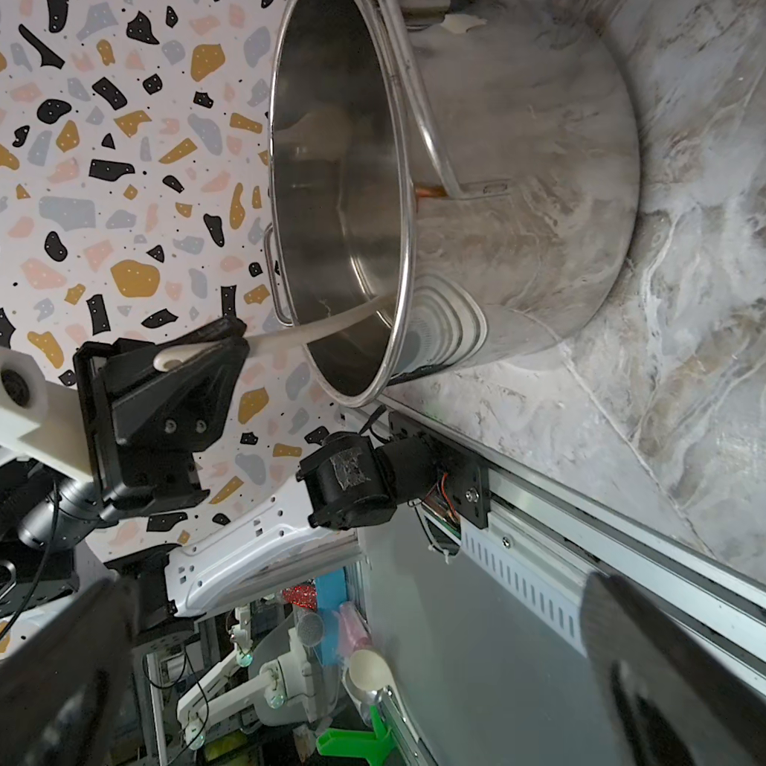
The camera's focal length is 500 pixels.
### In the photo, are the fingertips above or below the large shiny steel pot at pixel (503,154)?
below

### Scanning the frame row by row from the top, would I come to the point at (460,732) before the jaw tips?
no

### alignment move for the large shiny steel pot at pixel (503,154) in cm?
right by 7.1 centimeters, then up by 4.2 centimeters

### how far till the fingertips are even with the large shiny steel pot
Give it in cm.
approx. 20.5 centimeters

